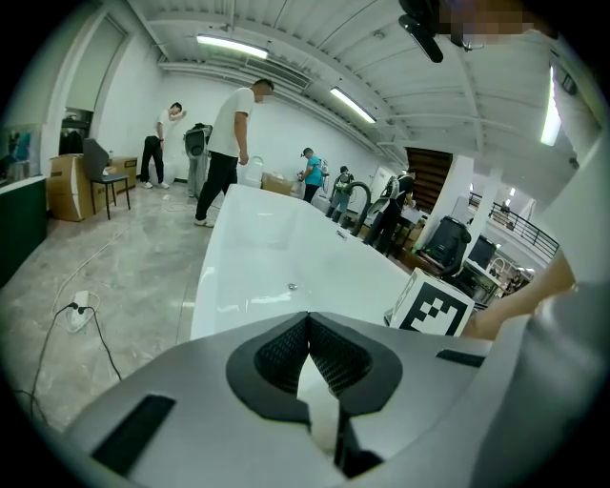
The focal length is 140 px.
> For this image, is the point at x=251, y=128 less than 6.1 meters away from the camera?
yes
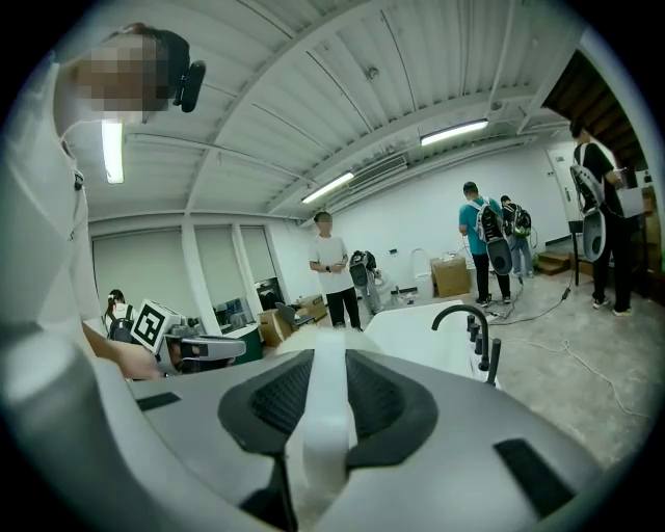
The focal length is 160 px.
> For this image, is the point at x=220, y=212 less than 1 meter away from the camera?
no
